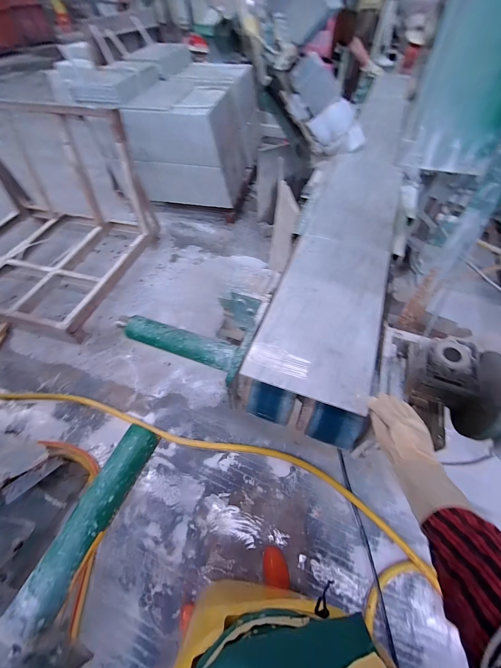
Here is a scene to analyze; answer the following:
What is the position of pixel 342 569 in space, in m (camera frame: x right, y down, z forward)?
(0.352, 0.897, 1.046)

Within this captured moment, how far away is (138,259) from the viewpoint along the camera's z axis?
2022mm

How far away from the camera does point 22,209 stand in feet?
7.038

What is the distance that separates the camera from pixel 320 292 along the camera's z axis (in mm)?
835

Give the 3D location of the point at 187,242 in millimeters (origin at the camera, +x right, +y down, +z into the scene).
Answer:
(-522, -757, 2259)

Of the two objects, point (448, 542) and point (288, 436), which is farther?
point (288, 436)

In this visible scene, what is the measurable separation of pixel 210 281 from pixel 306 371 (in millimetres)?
1421

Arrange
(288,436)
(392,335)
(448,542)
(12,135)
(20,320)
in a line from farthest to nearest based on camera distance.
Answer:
(12,135)
(20,320)
(288,436)
(392,335)
(448,542)

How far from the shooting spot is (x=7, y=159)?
1.939 meters

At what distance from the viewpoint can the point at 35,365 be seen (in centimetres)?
157.4

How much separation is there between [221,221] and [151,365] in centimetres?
144.7

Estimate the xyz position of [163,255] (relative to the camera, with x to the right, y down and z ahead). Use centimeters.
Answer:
(-66.7, -60.5, 211.0)

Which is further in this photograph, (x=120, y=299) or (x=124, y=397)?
(x=120, y=299)

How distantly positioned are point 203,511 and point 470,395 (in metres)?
1.072

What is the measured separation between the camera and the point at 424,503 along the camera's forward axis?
0.426 metres

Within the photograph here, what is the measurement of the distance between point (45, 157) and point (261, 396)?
254.2 centimetres

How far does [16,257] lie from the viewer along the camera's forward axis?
185.9 centimetres

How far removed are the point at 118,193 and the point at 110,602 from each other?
257.9 cm

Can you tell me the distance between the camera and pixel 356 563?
1.049m

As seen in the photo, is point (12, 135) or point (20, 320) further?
point (12, 135)

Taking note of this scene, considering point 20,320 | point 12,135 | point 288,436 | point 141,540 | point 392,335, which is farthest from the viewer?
point 12,135

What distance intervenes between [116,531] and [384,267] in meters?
1.403

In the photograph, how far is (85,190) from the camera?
1.877 m
